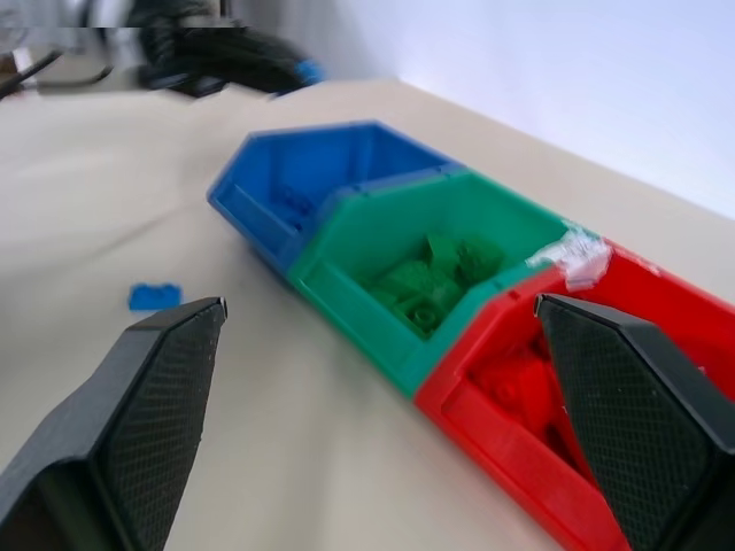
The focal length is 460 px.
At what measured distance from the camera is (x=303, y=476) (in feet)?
0.725

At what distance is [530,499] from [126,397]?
20.2cm

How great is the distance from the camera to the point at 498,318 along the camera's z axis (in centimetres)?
23.2

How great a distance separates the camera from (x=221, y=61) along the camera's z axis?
28.0cm

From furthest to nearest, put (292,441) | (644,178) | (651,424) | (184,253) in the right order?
(644,178) → (184,253) → (292,441) → (651,424)

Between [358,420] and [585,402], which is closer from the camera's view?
[585,402]

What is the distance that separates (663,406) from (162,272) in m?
0.324

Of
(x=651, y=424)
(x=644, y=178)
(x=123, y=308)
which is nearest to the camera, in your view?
(x=651, y=424)

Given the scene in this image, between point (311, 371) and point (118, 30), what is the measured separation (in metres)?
0.235

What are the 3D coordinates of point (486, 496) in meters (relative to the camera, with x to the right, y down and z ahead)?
(0.062, 0.110, 0.223)

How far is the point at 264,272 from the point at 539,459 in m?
0.224

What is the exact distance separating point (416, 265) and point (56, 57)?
273 millimetres

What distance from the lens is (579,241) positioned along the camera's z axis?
0.307 m

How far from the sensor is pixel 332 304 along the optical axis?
284mm

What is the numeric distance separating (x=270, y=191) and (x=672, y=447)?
1.197 feet

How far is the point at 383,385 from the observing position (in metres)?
0.274

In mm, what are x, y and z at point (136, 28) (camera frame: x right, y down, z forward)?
(-134, -146, 269)

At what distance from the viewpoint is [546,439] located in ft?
0.726

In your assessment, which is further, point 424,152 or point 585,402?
point 424,152

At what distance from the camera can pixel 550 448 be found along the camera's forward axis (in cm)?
21.9

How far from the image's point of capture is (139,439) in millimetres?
62

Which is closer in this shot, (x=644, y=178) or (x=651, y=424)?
(x=651, y=424)

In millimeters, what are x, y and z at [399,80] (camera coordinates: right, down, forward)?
(78, -397, 936)
